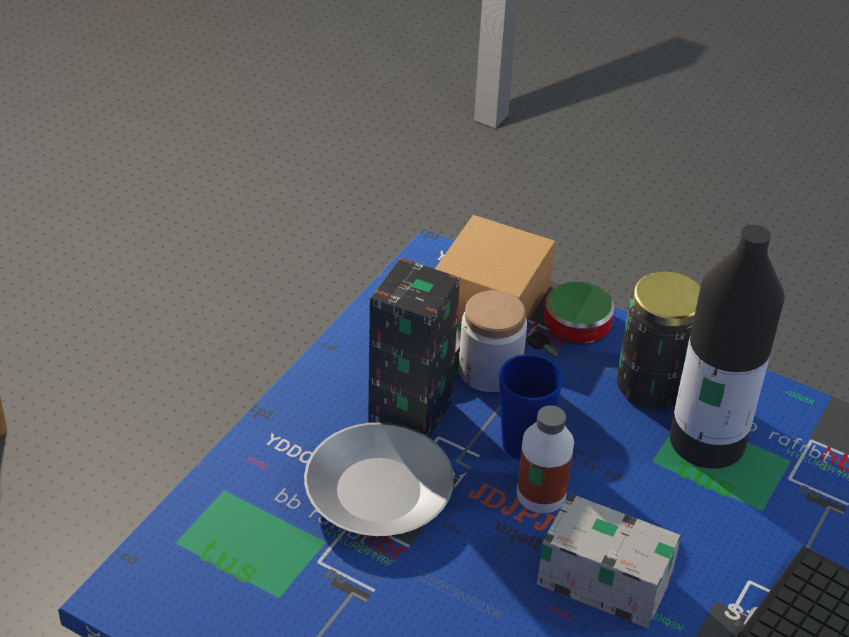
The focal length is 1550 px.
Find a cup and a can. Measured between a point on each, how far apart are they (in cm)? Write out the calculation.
Cup: at (516, 391), depth ≈ 176.2 cm
Can: at (579, 313), depth ≈ 189.8 cm
Difference across the image ≈ 12.3 cm
Depth difference = 189.8 - 176.2 = 13.6 cm
Distance = √(difference across the image² + depth difference²) = √(12.3² + 13.6²) = 18.3 cm
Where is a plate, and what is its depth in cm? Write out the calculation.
Pixel: (378, 479)
Opposite edges: (304, 479), (453, 479)
Size in the image = 453 - 304 = 149 px
Real size ≈ 16.4 cm
Depth = focal length · real size / size in the image = 1550 · 16.4 / 149 = 170.6 cm
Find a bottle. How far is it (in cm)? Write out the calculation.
Pixel: (728, 354)
Opposite edges: (690, 335), (769, 356)
Size in the image = √((769 - 690)² + (356 - 335)²) = 82 px
Real size ≈ 8.6 cm
Depth = focal length · real size / size in the image = 1550 · 8.6 / 82 = 162.6 cm
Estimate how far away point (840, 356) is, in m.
2.96
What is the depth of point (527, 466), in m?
1.67
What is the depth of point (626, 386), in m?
1.83
